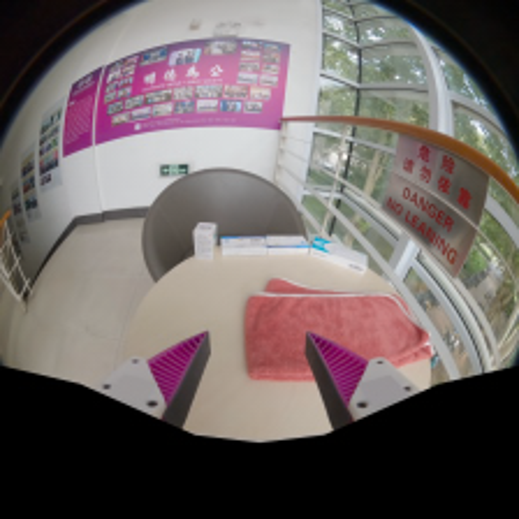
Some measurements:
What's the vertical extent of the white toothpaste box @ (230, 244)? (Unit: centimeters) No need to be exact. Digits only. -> 2
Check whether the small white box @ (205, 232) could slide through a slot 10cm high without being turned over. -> yes
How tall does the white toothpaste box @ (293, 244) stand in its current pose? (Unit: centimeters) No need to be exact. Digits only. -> 2
